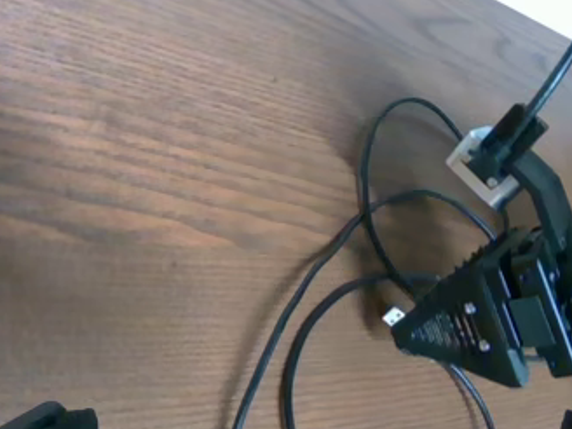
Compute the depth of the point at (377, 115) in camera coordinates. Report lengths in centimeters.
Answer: Close to 45.5 cm.
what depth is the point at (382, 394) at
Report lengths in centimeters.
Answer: The depth is 34.0 cm.
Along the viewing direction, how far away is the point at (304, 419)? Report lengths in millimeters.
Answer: About 305 mm.
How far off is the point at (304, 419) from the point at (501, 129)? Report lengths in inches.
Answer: Around 7.3 in, point to point.
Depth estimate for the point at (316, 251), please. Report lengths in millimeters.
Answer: Around 359 mm.
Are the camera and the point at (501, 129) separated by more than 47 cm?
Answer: No
